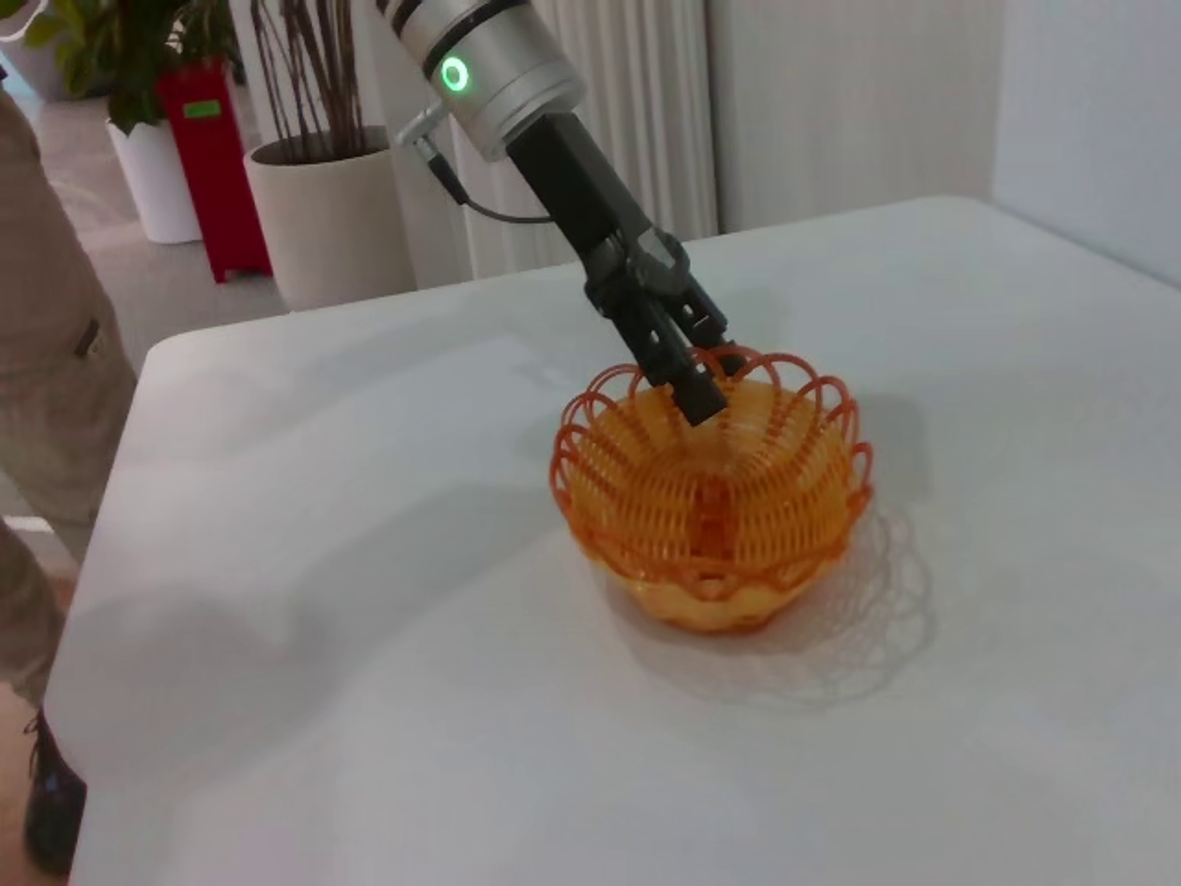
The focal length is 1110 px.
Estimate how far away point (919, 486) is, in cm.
47.7
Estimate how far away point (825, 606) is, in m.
0.412
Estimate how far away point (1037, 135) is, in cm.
74.0
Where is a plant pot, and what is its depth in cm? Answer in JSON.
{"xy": [344, 222], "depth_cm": 186.4}
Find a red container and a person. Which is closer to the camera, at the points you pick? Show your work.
Red container: at (209, 155), depth ≈ 279.3 cm
Person: at (47, 445), depth ≈ 105.6 cm
Compare the depths: 105.6 < 279.3
Closer to the camera: person
